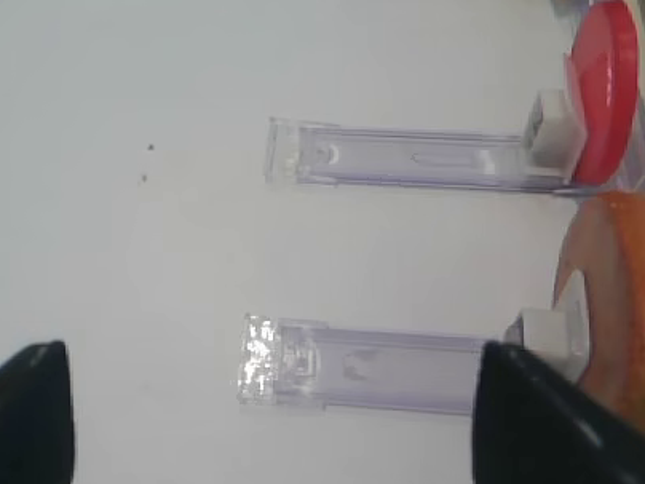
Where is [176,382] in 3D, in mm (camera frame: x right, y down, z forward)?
(-63, 60, 338)

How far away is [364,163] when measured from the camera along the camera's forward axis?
40.0 centimetres

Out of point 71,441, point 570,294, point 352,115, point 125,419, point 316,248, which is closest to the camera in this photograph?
point 71,441

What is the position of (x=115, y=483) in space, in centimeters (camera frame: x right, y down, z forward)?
(-8.3, 9.6, 31.6)

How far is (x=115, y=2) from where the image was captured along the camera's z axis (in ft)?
1.54

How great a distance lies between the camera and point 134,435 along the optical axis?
1.070 feet

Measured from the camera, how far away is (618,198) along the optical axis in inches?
10.91

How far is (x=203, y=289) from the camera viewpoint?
0.36 m

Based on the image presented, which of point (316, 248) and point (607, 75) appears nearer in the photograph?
point (607, 75)

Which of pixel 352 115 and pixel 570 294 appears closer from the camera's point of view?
pixel 570 294

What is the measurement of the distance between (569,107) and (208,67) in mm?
196

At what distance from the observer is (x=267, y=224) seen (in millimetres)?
381

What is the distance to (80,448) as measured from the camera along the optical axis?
32.4 cm

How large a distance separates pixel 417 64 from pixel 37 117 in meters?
0.21

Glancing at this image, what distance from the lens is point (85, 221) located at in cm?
38.3

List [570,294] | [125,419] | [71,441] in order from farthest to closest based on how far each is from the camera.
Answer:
[125,419], [570,294], [71,441]

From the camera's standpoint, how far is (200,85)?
1.413 ft

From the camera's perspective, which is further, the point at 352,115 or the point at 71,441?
the point at 352,115

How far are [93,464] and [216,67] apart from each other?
22.5 centimetres

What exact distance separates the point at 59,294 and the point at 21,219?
0.05m

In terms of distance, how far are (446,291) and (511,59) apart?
150 millimetres

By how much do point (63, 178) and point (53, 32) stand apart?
11.3 cm

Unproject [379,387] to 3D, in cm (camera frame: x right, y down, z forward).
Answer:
(2.4, 6.1, 33.7)
